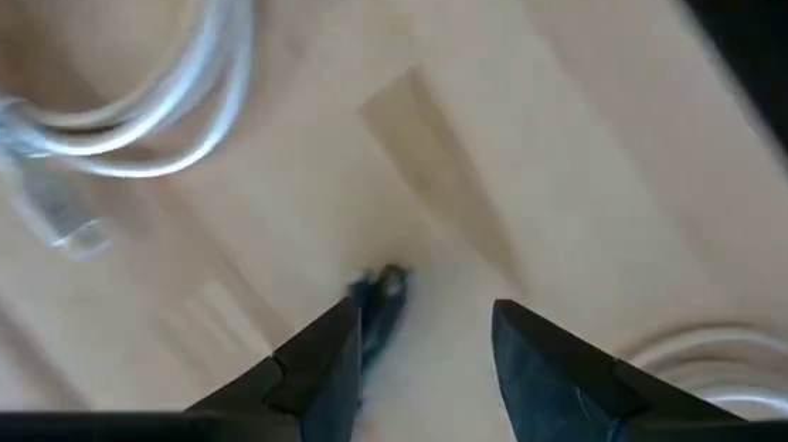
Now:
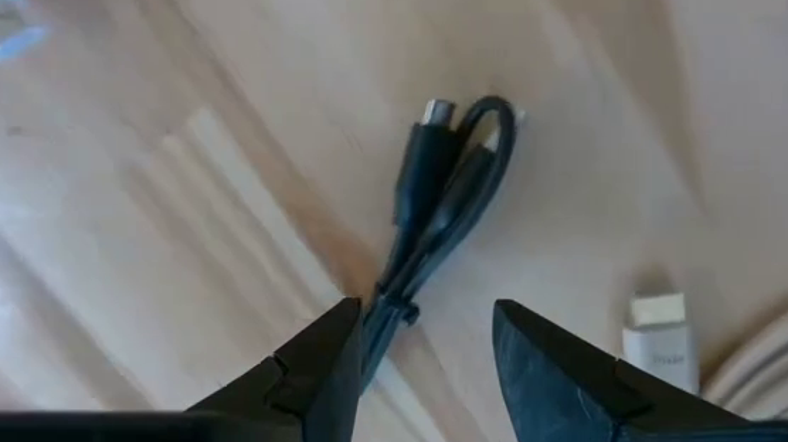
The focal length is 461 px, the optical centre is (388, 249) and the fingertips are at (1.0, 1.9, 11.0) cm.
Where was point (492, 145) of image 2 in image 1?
[393, 293]
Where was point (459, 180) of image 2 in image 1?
[378, 316]
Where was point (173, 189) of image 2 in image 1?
[191, 334]
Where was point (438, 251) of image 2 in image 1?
[372, 362]
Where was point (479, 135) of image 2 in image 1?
[386, 287]
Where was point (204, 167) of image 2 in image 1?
[214, 319]
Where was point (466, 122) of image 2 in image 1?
[380, 280]
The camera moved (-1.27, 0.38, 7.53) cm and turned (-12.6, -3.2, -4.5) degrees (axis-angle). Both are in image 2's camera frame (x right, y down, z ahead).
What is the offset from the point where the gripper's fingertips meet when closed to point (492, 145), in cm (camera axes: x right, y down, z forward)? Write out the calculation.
In image 1: (393, 293)
Lens distortion: small
Without the rotation = (393, 293) rotated by (12.6, 3.2, 4.5) degrees = (419, 193)
Disparity in x = 419 - 492 = -73 px
Pixels from centre = 419 - 388 = 31 px
Depth = (focal length * move right - pixels from centre * move ahead) / disparity = (461 * (-1.27) - 31 * 7.53) / (-73) = (-585.47 - 233.43) / (-73) = -818.9 / (-73) = 11.2 cm
Right of the camera = (x - centre x) * depth / focal length = (492 - 388) * 11.2 / 461 = 2.5 cm
Down from the camera = (y - centre y) * depth / focal length = (145 - 249) * 11.2 / 461 = -2.5 cm
Offset = (right, down, depth) - fingertips = (2.5, -2.5, 11.2) - (1.0, 1.9, 11.0) = (1.5, -4.4, 0.2) cm
Between the fingers? no
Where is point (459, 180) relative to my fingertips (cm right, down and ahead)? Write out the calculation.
In image 1: (378, 316)
Lens distortion: small
Without the rotation = (378, 316) rotated by (12.6, 3.2, 4.5) degrees = (403, 214)
Disparity in x = 403 - 459 = -56 px
Pixels from centre = 403 - 388 = 15 px
Depth = (focal length * move right - pixels from centre * move ahead) / disparity = (461 * (-1.27) - 15 * 7.53) / (-56) = (-585.47 - 112.95) / (-56) = -698.42 / (-56) = 12.5 cm
Right of the camera = (x - centre x) * depth / focal length = (459 - 388) * 12.5 / 461 = 1.9 cm
Down from the camera = (y - centre y) * depth / focal length = (180 - 249) * 12.5 / 461 = -1.9 cm
Offset = (right, down, depth) - fingertips = (1.9, -1.9, 12.5) - (1.0, 1.9, 11.0) = (0.9, -3.8, 1.5) cm
Between the fingers? no
